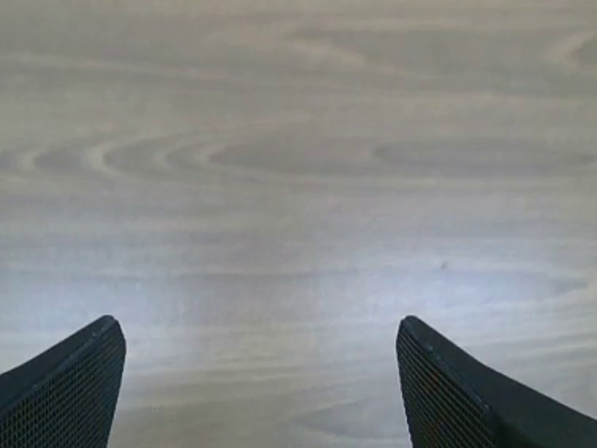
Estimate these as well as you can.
| the point at x=539, y=178 depth value (centimeters) | 38.5 |
| camera depth of the point at x=564, y=159 (centimeters) | 39.2 |
| the point at x=16, y=271 depth estimate (centimeters) | 31.1 |
| the point at x=455, y=121 or the point at x=255, y=352 in front | point at x=255, y=352 |
